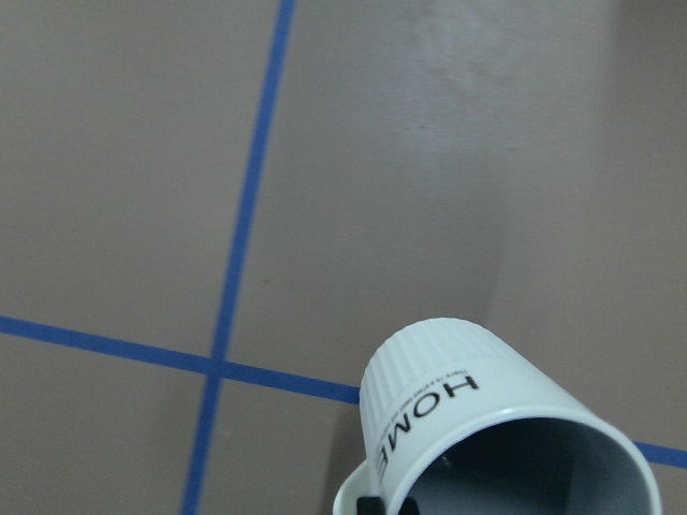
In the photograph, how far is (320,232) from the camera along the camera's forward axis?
303 mm

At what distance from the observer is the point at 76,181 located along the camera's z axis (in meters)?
0.31

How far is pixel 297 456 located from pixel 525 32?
0.965ft

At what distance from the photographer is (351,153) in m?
0.31

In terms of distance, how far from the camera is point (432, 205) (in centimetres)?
30.2

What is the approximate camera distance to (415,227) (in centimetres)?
30.1

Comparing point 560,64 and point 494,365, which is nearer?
point 494,365

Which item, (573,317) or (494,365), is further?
(573,317)

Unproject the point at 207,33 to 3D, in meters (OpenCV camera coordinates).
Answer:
(-0.088, -0.142, 0.318)

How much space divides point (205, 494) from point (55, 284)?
0.16 meters

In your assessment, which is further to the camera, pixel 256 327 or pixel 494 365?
pixel 256 327

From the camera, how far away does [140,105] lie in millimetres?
314

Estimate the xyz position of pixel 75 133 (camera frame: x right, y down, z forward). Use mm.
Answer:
(-171, -78, 314)

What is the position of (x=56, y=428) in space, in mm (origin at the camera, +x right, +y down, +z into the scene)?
(-174, 104, 298)

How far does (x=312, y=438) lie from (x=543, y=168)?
0.21 meters

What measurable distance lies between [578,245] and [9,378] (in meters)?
0.35

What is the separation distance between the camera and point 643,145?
301 millimetres

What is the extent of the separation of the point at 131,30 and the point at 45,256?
6.07 inches

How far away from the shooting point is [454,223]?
0.30 meters

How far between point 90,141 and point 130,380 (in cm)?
15.2

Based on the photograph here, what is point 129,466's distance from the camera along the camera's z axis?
295mm
